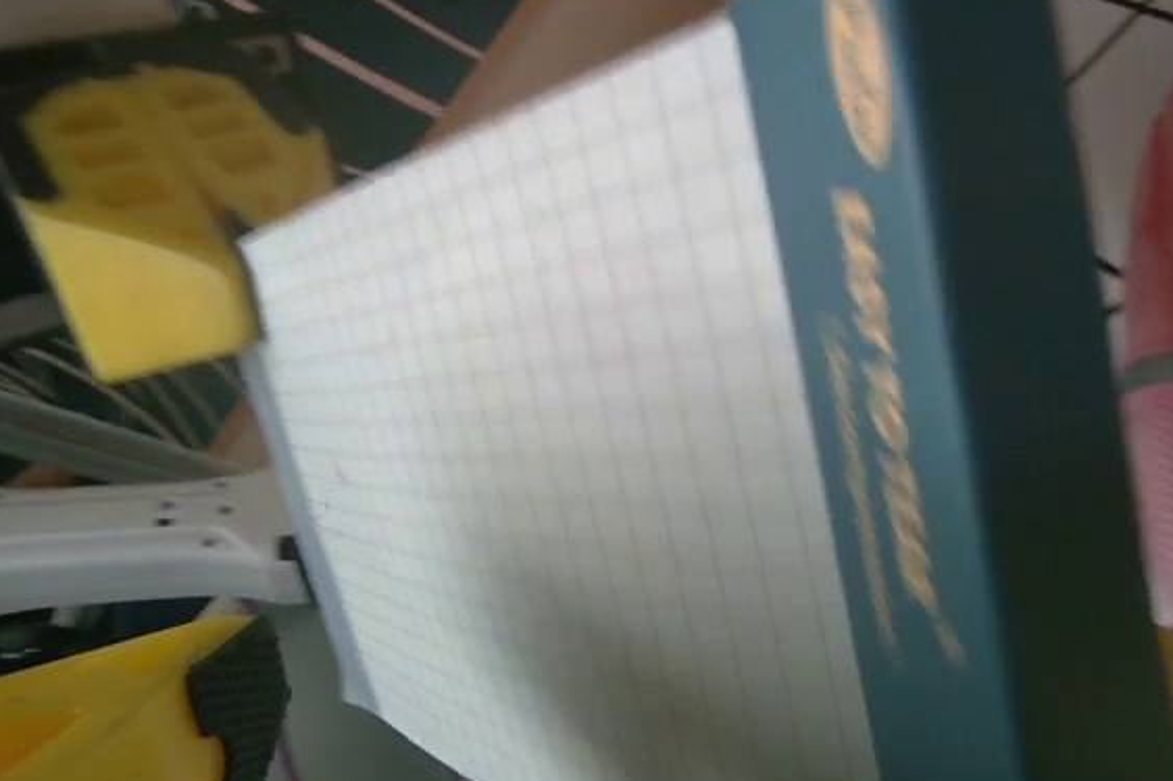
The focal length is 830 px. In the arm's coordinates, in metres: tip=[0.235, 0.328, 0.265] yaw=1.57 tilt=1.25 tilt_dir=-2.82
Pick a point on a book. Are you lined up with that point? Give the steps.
Book: pixel (584, 427)
Spot straight below the gripper: (642, 656)
Offset right in the image ≈ 0.014 m (measured parallel to the ground, though from here the point appears left of the landing spot)
Offset up in the image ≈ 0.013 m
Image right, in the arm's axes = (cos(yaw), sin(yaw)) = (cos(1.57), sin(1.57)) = (0.001, 1.000)
Image up, in the arm's axes = (-sin(yaw), cos(yaw)) = (-1.000, 0.001)
Move = offset right * image right + offset up * image up = 0.014 * (0.001, 1.000) + 0.013 * (-1.000, 0.001) = (-0.013, 0.014) m
Goal = tip + move = (0.235, 0.328) + (-0.013, 0.014) = (0.222, 0.342) m
Length of the move = sqrt((-0.013)^2 + 0.014^2) = 0.019 m
Lined up (within 0.02 m)? 0.019 < 0.02, so yes
